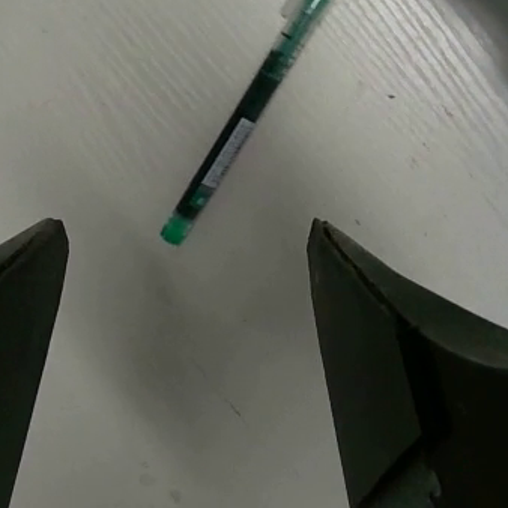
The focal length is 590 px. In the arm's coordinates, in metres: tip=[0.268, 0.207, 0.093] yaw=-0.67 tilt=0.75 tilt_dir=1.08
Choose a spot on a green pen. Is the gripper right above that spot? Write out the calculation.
Green pen: at (248, 122)
Going straight down, the gripper lands at: (229, 178)
Gap right in the picture: about 0.008 m
Gap up in the picture: about 0.023 m
Picture right, in the arm's axes = (cos(yaw), sin(yaw)) = (cos(-0.67), sin(-0.67)) = (0.784, -0.621)
Picture up, in the arm's axes = (-sin(yaw), cos(yaw)) = (0.621, 0.784)
Move = gap right * picture right + gap up * picture up = 0.008 * (0.784, -0.621) + 0.023 * (0.621, 0.784) = (0.021, 0.013) m
Goal = tip + move = (0.268, 0.207) + (0.021, 0.013) = (0.289, 0.220) m
Length of the move = sqrt(0.021^2 + 0.013^2) = 0.025 m
Lined up (within 0.02 m)? 0.025 >= 0.02, so no
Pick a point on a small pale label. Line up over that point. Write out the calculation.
Small pale label: at (233, 148)
Going straight down, the gripper lands at: (229, 178)
Gap right in the picture: about 0.002 m
Gap up in the picture: about 0.013 m
Picture right, in the arm's axes = (cos(yaw), sin(yaw)) = (cos(-0.67), sin(-0.67)) = (0.784, -0.621)
Picture up, in the arm's axes = (-sin(yaw), cos(yaw)) = (0.621, 0.784)
Move = gap right * picture right + gap up * picture up = 0.002 * (0.784, -0.621) + 0.013 * (0.621, 0.784) = (0.010, 0.009) m
Goal = tip + move = (0.268, 0.207) + (0.010, 0.009) = (0.278, 0.216) m
Length of the move = sqrt(0.010^2 + 0.009^2) = 0.013 m
Lined up before the move (within 0.02 m)? 0.013 < 0.02, so yes
